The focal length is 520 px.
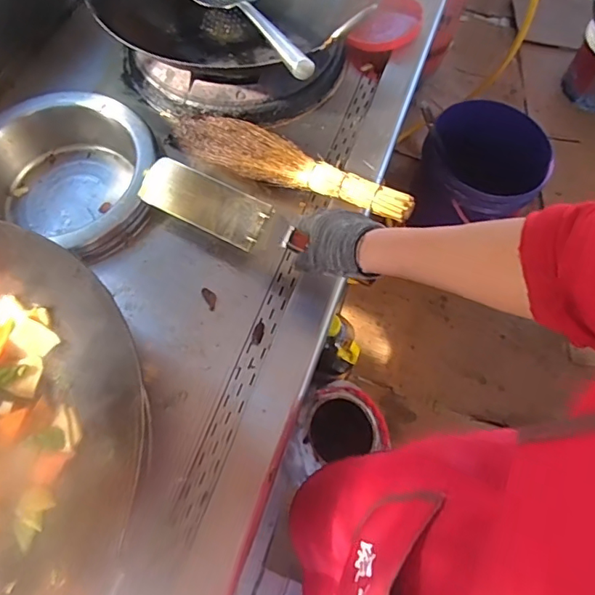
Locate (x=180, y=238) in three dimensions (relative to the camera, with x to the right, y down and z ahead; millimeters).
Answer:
(-177, -93, 771)

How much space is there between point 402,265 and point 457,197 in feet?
2.496

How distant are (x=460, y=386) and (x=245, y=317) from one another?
86.2 cm

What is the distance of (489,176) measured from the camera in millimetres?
1345

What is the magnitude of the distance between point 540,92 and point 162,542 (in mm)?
1723

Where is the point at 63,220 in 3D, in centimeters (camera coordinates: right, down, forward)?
(-38.7, -13.1, 83.0)

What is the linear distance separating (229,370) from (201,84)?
452mm

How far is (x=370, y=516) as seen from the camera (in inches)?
21.00

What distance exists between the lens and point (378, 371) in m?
1.392

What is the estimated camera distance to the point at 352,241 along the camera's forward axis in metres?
0.558

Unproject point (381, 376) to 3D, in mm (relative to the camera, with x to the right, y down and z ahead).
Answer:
(214, 188, 1390)

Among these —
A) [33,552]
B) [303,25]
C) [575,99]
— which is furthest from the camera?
[575,99]

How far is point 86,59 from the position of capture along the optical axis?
926mm

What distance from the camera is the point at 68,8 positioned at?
86.4cm

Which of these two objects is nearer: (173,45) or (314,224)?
(314,224)

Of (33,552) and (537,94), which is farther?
(537,94)

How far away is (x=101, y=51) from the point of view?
90.6cm

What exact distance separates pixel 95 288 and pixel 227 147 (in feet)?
1.089

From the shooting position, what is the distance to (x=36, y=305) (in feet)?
1.981

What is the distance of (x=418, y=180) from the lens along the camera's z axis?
3.948 feet

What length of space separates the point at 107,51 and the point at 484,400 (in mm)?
1201

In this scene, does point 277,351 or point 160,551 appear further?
point 277,351

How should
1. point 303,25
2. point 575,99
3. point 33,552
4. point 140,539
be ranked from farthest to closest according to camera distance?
point 575,99
point 303,25
point 140,539
point 33,552
